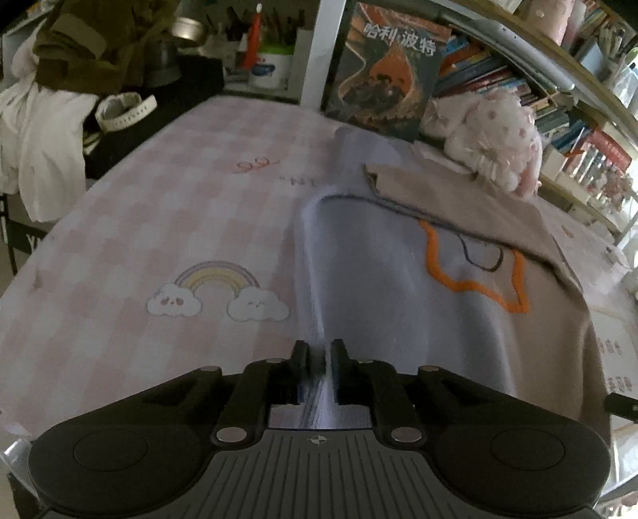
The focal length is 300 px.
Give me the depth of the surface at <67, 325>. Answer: 0.160m
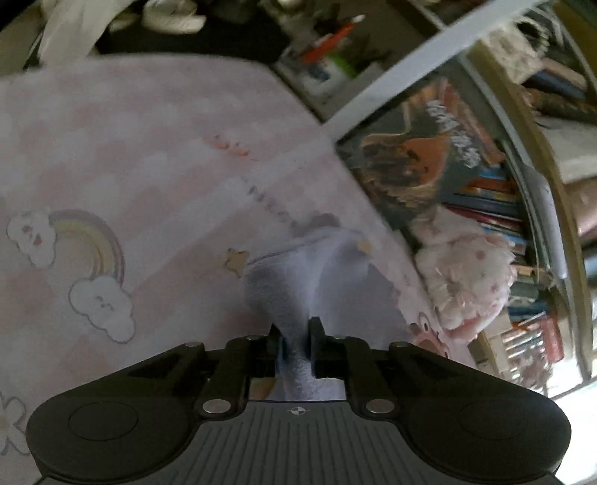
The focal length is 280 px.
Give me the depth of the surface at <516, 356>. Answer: 0.549m
